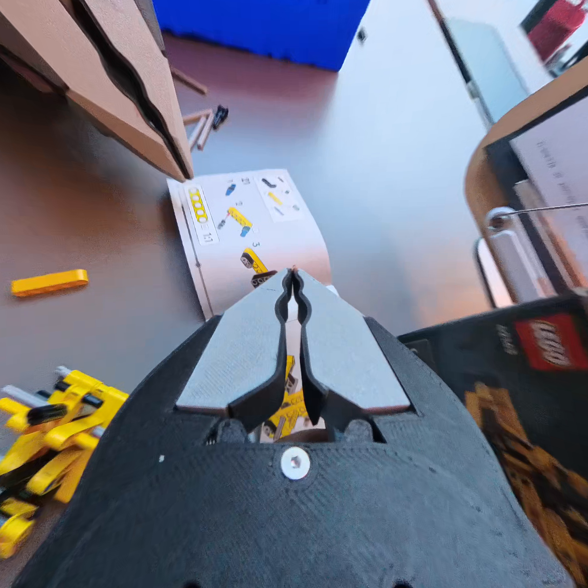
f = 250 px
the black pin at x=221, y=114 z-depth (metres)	0.227
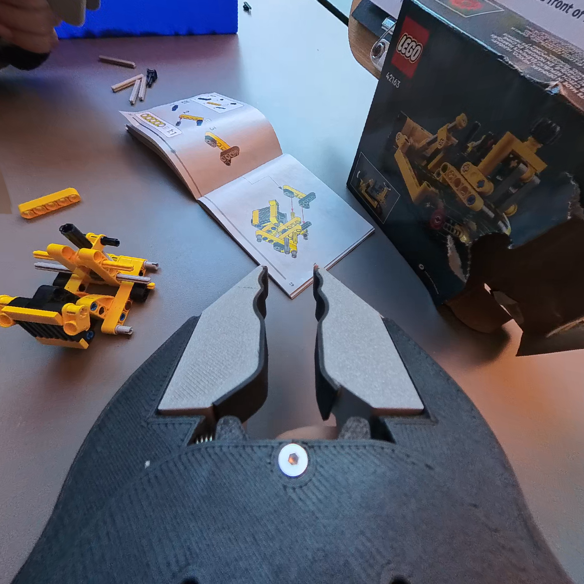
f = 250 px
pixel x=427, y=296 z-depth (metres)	0.193
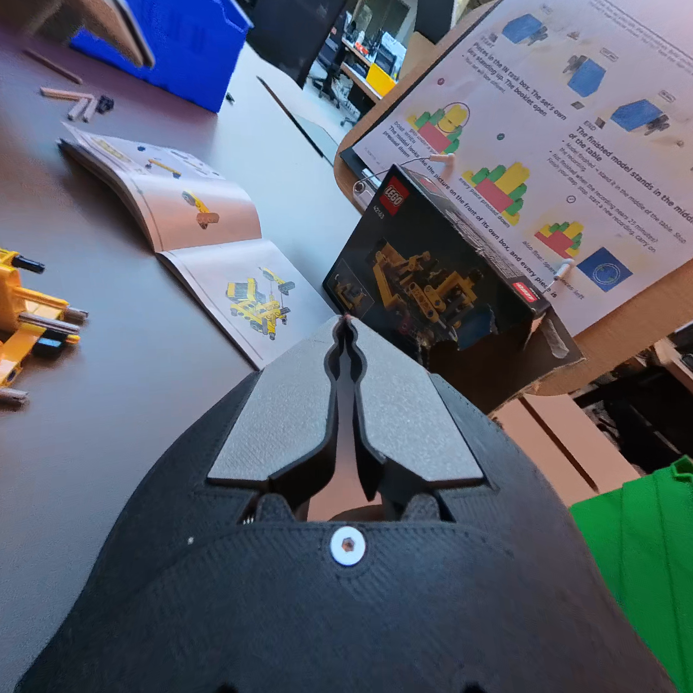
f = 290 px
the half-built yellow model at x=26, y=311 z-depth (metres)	0.129
